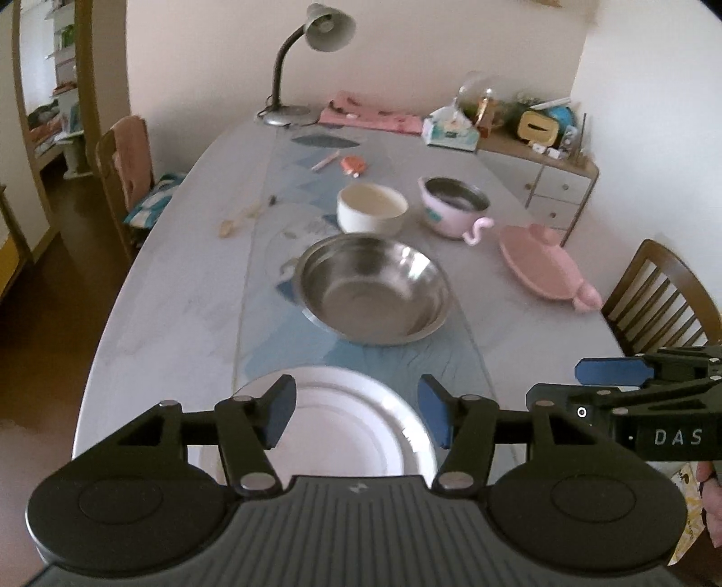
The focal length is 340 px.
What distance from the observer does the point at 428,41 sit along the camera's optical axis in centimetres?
97.2

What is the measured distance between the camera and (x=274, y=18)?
850 mm

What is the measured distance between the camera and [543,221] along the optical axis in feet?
4.021

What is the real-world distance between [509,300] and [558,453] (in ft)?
1.552

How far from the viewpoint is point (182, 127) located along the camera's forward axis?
3.565 ft

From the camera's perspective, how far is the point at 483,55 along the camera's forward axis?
101.1cm

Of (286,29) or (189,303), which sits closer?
(189,303)

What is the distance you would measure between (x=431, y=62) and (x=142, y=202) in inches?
46.41

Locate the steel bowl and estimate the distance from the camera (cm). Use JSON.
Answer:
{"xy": [372, 289], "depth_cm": 46.6}

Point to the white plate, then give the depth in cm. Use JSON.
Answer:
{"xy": [348, 420], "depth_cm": 31.1}

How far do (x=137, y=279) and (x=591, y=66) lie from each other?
1.734 meters

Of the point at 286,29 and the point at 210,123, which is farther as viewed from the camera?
the point at 210,123

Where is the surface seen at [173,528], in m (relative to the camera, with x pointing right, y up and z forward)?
(-0.031, -0.039, 0.041)

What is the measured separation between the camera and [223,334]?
0.381 metres

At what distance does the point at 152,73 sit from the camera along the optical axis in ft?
2.923

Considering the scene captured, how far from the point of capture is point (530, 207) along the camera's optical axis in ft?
3.831

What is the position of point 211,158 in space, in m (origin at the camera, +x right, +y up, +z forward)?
(-0.355, 0.346, 0.720)

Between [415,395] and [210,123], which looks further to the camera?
[210,123]

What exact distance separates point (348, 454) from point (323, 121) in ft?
3.297
